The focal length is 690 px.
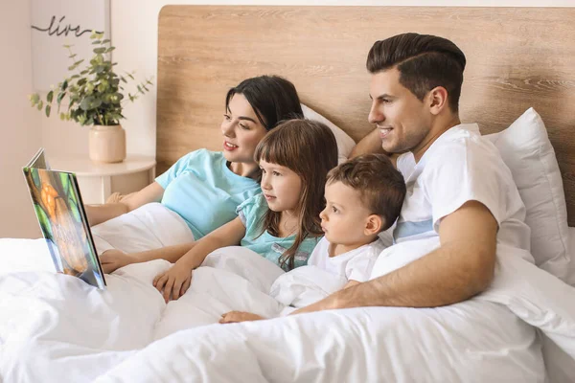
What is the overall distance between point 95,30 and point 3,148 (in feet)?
2.32

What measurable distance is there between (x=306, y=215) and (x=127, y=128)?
1.41 metres

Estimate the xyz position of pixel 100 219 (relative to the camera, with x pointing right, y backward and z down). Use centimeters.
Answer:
(-59, -217, 9)

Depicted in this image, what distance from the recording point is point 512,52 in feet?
6.60

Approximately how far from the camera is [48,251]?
1804 millimetres

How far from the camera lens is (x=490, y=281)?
135 cm

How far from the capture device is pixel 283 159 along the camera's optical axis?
71.9 inches

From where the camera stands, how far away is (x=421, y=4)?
7.18 feet

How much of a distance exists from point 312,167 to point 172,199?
1.79 ft

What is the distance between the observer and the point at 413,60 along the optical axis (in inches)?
67.6

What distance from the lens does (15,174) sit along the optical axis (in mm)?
3207

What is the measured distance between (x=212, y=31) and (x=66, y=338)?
63.6 inches

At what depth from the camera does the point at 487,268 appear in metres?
1.32

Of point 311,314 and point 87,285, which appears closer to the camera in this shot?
point 311,314

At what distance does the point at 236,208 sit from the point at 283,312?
2.10ft

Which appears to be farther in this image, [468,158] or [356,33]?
[356,33]

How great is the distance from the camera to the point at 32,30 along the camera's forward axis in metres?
3.12

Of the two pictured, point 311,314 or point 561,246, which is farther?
point 561,246

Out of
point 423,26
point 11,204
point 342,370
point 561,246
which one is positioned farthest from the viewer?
point 11,204

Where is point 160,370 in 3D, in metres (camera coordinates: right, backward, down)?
(-0.20, -1.07, 0.28)

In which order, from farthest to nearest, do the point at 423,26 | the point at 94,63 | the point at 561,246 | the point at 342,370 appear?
the point at 94,63
the point at 423,26
the point at 561,246
the point at 342,370

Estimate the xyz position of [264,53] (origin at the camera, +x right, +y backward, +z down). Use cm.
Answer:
(-9, -251, -51)

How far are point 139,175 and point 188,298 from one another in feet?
4.17
